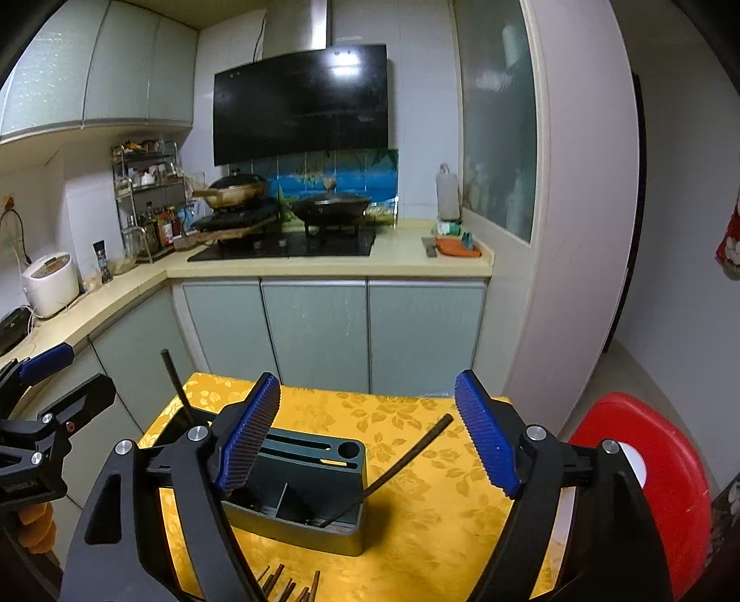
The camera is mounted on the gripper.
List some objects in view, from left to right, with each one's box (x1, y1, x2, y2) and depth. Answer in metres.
- dark green utensil holder: [154, 408, 367, 556]; 0.228 m
- black chopstick: [160, 349, 200, 427]; 0.186 m
- black gas stove: [188, 226, 375, 262]; 1.079 m
- black wok: [290, 193, 371, 226]; 0.940 m
- black chopstick: [319, 414, 453, 528]; 0.192 m
- orange cutting board: [435, 237, 482, 257]; 0.931 m

